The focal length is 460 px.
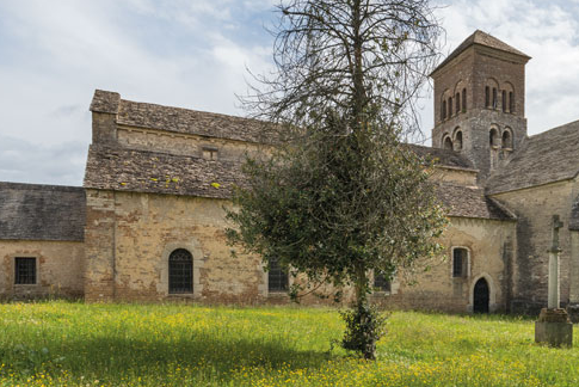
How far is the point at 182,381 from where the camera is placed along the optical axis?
299 inches

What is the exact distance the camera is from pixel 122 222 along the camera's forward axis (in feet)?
60.6

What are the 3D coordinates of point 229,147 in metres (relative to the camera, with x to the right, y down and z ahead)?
(-2.87, -2.33, 23.75)

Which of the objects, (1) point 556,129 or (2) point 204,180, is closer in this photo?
(2) point 204,180

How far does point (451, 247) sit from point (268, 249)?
15021 mm

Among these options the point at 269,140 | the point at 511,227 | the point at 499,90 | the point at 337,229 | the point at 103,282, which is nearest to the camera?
the point at 337,229

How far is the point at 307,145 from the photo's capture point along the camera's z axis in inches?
369

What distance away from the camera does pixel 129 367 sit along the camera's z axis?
8282mm

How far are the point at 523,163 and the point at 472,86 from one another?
275 inches

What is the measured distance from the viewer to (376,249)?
874 centimetres

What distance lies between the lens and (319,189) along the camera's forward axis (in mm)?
9094

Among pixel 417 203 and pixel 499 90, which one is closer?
pixel 417 203

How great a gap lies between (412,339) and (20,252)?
16850 mm

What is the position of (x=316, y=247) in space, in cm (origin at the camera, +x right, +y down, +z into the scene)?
(56, 104, 905)

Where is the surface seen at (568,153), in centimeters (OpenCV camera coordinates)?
(1403, -200, 2158)

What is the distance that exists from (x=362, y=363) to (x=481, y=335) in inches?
225

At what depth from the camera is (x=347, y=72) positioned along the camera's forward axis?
969 cm

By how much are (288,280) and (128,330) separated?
931cm

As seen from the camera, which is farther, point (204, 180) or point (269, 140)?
point (204, 180)

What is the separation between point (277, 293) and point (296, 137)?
11488 mm

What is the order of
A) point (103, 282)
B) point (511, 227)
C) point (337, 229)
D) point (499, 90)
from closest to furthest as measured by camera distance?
point (337, 229) < point (103, 282) < point (511, 227) < point (499, 90)

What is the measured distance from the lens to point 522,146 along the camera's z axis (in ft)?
88.9

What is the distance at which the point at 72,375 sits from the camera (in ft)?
25.3
